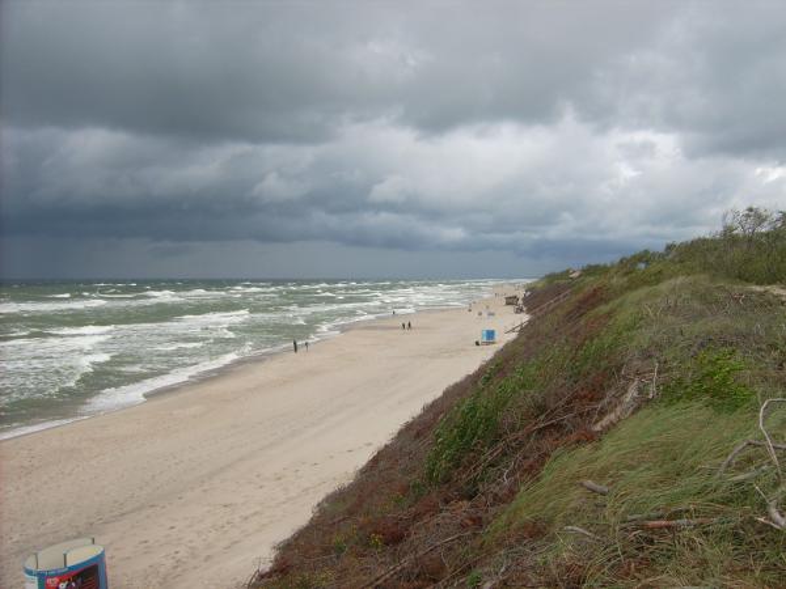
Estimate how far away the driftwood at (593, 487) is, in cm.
363.7
